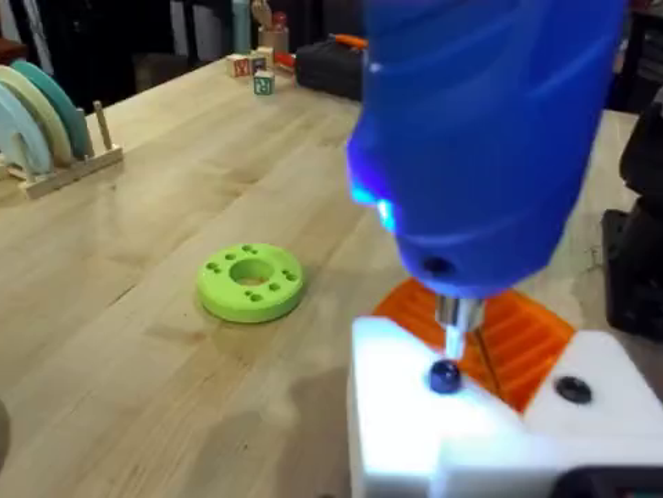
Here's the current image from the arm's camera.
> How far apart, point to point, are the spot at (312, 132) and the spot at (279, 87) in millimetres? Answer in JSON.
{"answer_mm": 206}
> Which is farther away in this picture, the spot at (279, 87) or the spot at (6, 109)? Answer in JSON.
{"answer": "spot at (279, 87)"}
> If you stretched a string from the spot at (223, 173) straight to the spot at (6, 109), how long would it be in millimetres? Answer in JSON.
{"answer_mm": 224}
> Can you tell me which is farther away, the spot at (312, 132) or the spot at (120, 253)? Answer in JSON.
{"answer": "spot at (312, 132)"}
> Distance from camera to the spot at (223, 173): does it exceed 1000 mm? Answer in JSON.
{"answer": false}
